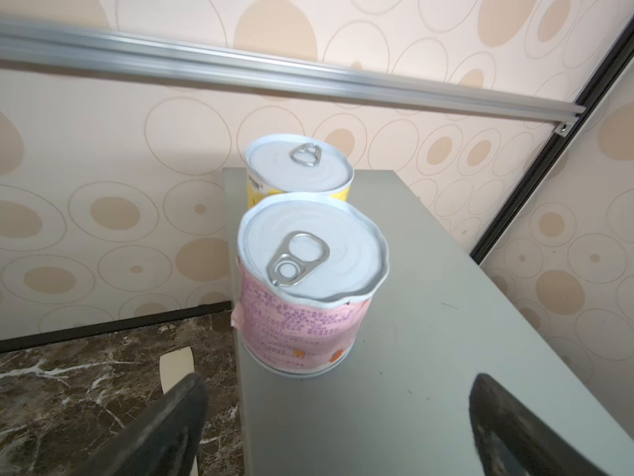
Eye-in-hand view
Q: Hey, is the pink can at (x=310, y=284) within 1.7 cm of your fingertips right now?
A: nope
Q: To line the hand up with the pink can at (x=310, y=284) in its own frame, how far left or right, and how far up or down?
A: left by 1.0 cm, up by 2.1 cm
